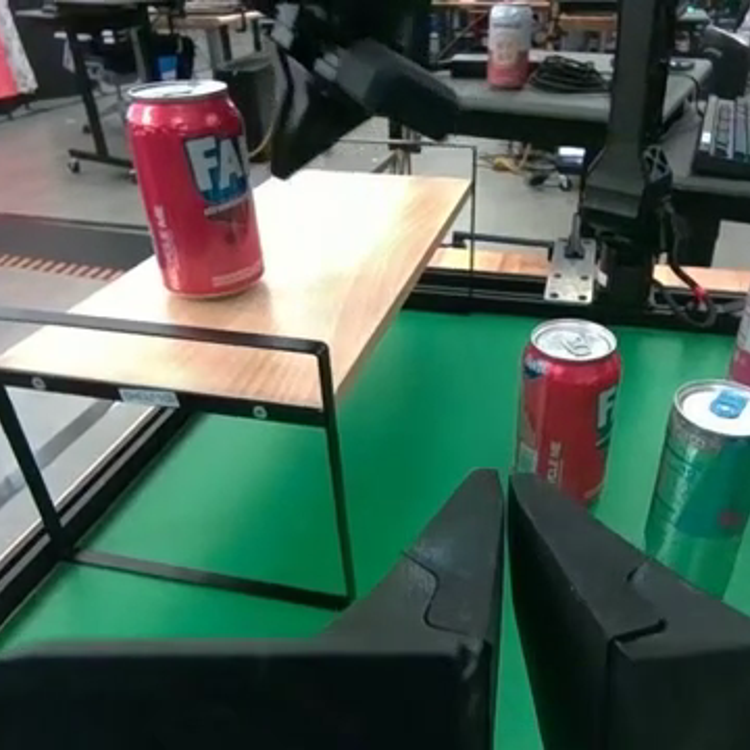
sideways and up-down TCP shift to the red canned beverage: left: 0.154 m and up: 0.027 m
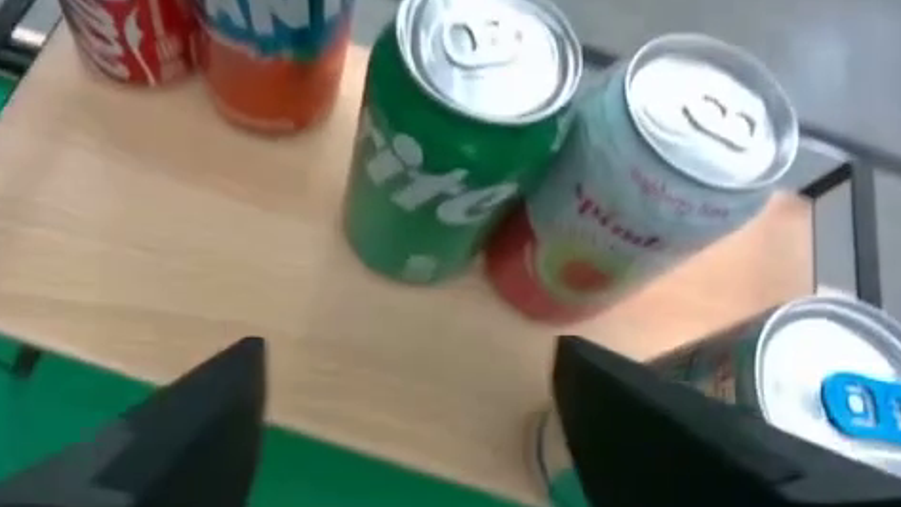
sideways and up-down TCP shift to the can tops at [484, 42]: right: 0.023 m and up: 0.052 m
